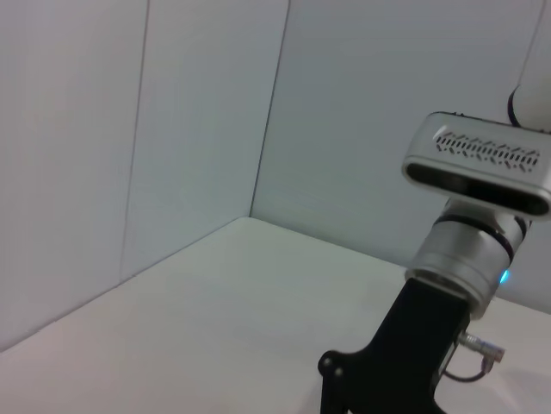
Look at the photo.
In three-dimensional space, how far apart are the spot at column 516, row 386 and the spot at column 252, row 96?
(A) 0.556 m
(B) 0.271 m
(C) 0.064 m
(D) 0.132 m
A
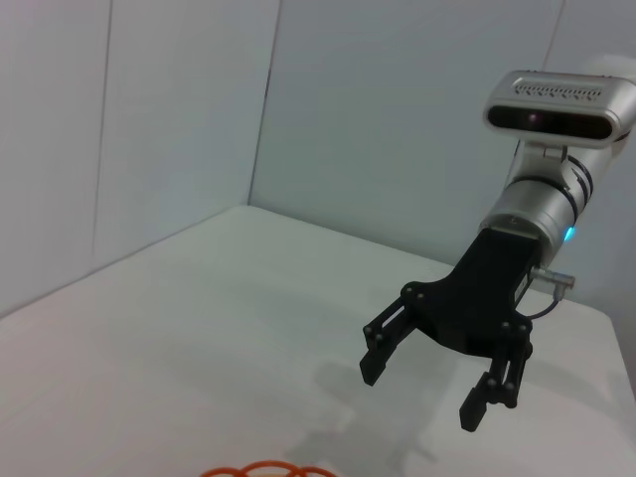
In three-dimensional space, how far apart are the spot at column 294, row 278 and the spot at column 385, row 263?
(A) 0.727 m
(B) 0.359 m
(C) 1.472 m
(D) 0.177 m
D
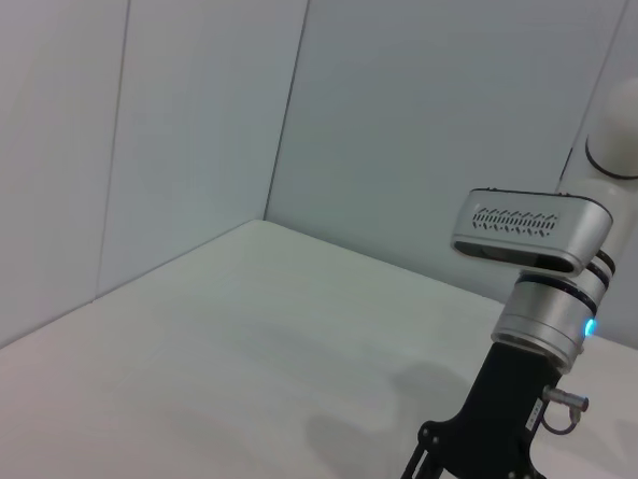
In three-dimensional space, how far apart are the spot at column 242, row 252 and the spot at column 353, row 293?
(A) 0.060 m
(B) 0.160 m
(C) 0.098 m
B
